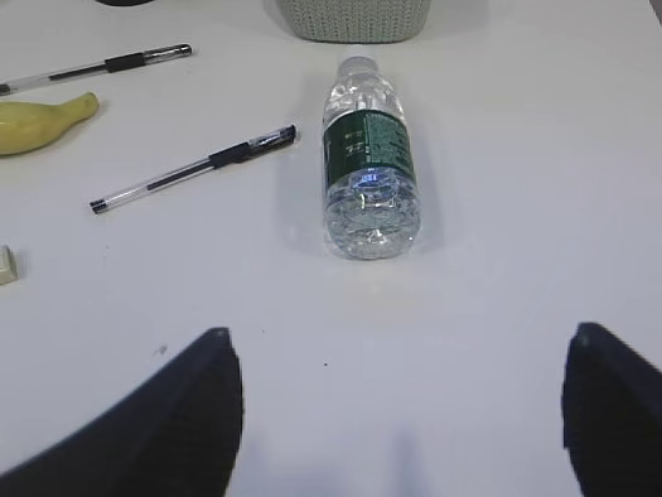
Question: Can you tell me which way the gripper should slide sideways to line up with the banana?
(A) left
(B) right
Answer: (A) left

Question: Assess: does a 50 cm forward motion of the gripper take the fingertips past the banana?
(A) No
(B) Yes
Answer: (B) Yes

